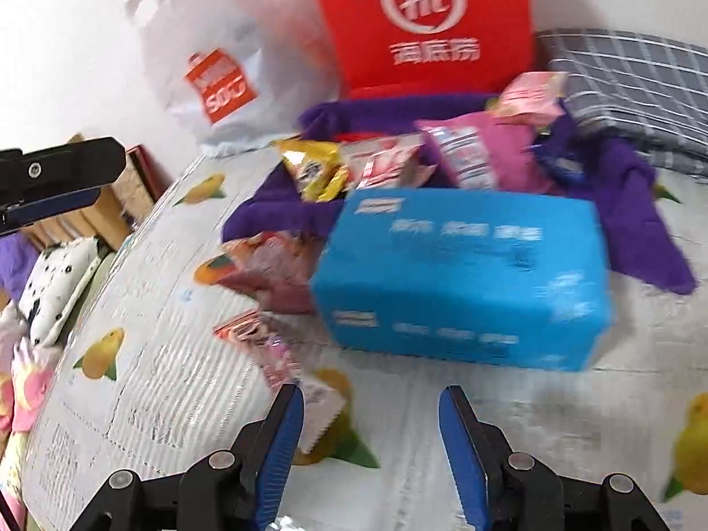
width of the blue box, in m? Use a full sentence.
The true width of the blue box is 0.099 metres.
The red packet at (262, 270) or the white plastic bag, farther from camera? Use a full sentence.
Seen from the camera, of the red packet at (262, 270) and the white plastic bag the further one is the white plastic bag.
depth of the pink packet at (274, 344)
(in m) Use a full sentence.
Measured from the camera, the pink packet at (274, 344) is 0.214 metres away.
